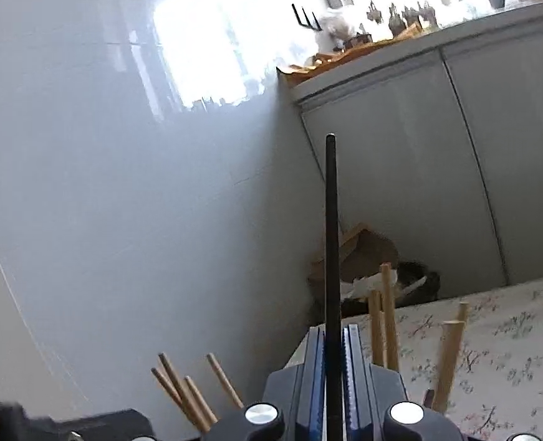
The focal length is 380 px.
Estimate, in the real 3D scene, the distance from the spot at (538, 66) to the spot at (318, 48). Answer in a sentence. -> The spot at (318, 48) lies at a distance from the spot at (538, 66) of about 76.1 centimetres.
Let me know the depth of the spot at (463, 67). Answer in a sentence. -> The estimated depth of the spot at (463, 67) from the camera is 74.9 centimetres.
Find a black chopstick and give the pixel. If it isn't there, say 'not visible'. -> (333, 269)
